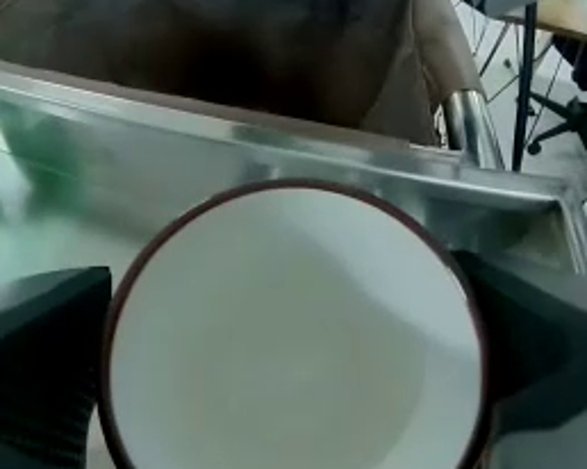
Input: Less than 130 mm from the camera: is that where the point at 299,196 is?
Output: yep
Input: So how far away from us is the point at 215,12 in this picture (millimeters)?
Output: It's 359 mm away.
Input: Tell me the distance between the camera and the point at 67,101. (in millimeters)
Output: 120 mm, roughly.
